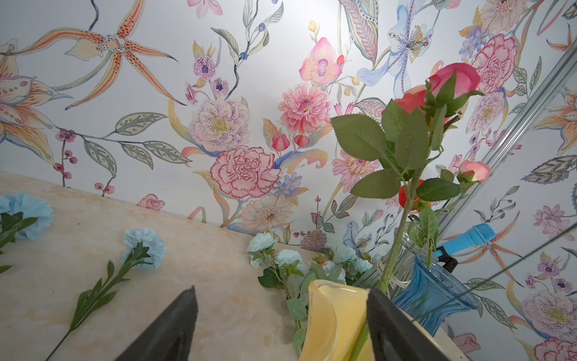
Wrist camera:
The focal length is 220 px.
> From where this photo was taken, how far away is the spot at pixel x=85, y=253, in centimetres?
32.4 centimetres or so.
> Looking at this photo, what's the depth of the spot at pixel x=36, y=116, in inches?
13.9 inches.
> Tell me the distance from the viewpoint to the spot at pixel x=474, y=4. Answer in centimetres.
52.8 centimetres, roughly.
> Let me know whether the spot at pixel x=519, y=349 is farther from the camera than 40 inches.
no
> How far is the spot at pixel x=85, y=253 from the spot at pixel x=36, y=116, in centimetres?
Around 23.3 centimetres.
